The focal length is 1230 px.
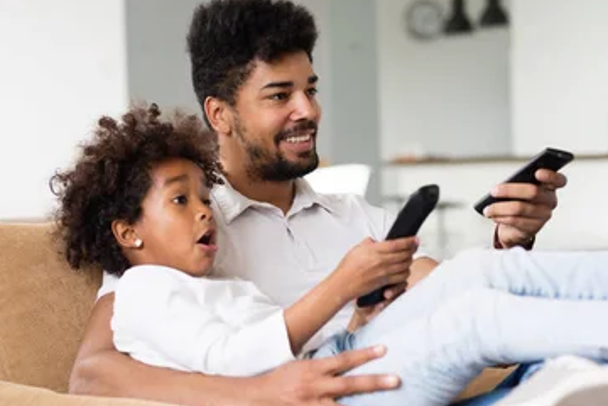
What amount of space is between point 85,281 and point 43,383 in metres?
0.18

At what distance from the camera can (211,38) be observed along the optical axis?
7.12ft

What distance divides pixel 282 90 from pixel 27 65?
15.9 feet

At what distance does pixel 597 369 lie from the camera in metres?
1.19

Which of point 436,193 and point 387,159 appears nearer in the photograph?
point 436,193

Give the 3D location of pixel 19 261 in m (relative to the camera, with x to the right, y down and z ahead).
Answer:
(-0.45, 0.09, 1.94)

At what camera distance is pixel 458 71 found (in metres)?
10.5

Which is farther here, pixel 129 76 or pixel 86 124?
pixel 129 76

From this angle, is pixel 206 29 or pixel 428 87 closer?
pixel 206 29

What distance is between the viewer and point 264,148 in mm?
2123

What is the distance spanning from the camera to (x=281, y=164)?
2.12m

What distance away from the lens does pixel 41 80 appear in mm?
6740

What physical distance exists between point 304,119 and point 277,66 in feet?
0.35

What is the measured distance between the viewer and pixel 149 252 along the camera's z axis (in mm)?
1895

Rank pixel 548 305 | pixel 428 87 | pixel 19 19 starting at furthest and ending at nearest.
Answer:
pixel 428 87, pixel 19 19, pixel 548 305

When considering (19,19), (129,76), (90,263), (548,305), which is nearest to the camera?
(548,305)

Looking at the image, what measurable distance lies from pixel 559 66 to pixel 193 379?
6.99 meters

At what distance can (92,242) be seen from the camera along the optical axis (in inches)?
76.3

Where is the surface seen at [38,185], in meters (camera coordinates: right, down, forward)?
(-1.46, -0.10, 6.70)

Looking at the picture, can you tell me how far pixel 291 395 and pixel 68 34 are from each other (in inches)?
220

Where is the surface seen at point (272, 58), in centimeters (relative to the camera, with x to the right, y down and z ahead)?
(-5, -25, 212)

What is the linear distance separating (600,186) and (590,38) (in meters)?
1.26

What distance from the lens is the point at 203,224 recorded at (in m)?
1.88
